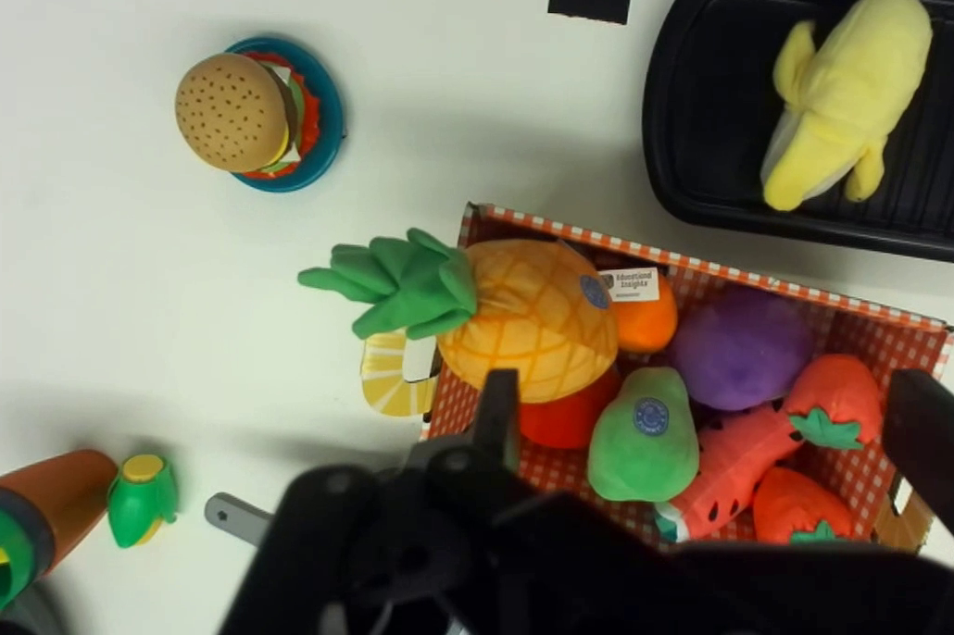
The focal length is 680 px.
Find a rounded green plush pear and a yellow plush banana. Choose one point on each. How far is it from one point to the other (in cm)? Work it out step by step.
Rounded green plush pear: pixel (645, 436), depth ~ 36.9 cm
Yellow plush banana: pixel (862, 76), depth ~ 36.1 cm
Difference in the image plane ~ 22.4 cm
Depth difference = 36.9 - 36.1 = 0.8 cm
Total distance = sqrt(difference in the image plane**2 + depth difference**2) = sqrt(22.4**2 + 0.8**2) = 22.4 cm
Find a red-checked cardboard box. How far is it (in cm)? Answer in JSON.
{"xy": [449, 404], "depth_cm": 41.4}
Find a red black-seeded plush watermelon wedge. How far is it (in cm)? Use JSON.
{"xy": [736, 463], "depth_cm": 41.0}
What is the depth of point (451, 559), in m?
0.116
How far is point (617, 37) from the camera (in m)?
0.427
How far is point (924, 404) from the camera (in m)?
0.140
